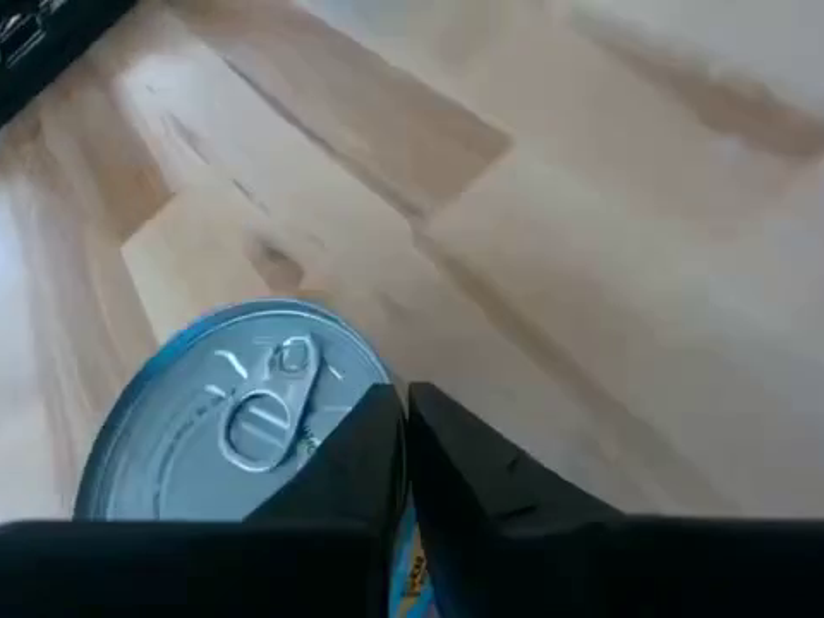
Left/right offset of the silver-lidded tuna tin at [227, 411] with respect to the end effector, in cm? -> Left by 4.2 centimetres
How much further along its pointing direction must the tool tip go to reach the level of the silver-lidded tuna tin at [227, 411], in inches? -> 1.0 inches
